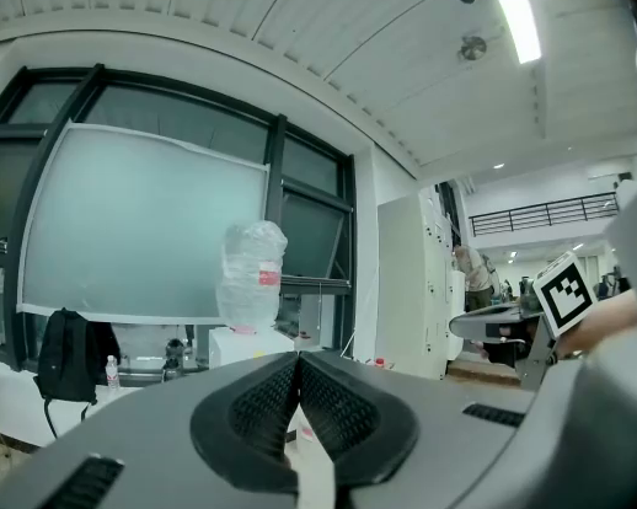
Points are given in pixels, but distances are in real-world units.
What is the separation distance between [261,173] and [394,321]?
1622mm

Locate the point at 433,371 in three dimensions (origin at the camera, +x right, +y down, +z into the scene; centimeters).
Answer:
(105.5, 103.2, 138.6)

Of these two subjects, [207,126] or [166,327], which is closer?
[166,327]

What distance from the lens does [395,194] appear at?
2.052m

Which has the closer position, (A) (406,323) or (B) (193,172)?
(B) (193,172)

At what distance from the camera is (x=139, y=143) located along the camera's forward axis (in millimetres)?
797

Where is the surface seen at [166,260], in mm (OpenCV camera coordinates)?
(-916, 31, 908)

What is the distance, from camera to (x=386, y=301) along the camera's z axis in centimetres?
153.3

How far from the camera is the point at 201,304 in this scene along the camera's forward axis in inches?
40.21

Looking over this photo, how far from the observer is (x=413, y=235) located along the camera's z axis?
1.437 metres

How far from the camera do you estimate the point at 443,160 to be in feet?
7.740

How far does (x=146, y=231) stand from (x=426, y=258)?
6.290 ft

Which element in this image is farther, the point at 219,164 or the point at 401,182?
the point at 401,182

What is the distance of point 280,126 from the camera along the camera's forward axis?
1.459 metres

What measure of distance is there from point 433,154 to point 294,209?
88.26 inches

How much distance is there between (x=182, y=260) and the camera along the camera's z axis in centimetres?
97.4

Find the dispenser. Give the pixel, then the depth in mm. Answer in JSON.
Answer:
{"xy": [236, 346], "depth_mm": 573}

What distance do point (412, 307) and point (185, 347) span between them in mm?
1687
